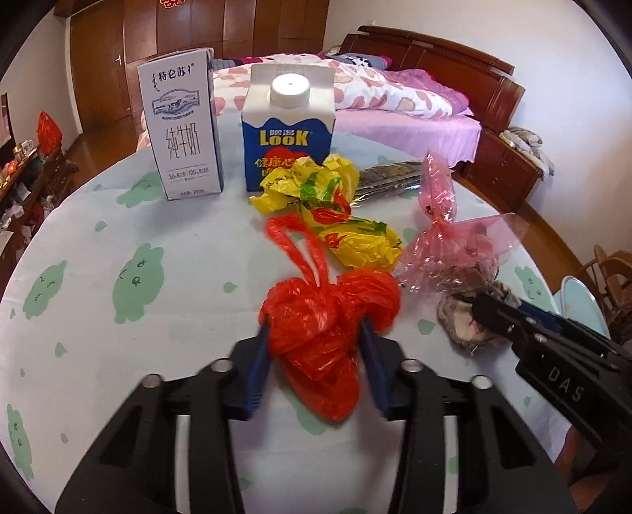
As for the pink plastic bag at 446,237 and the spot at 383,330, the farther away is the pink plastic bag at 446,237.
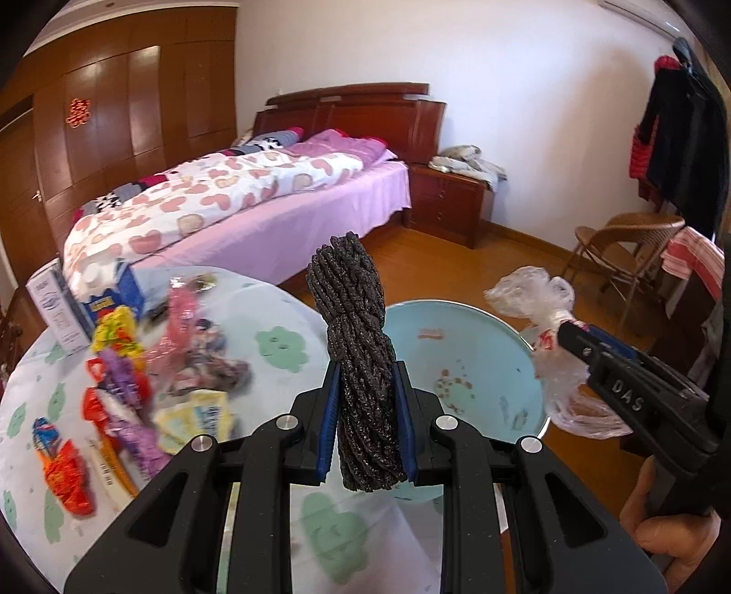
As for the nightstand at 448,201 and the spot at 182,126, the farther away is the spot at 182,126.
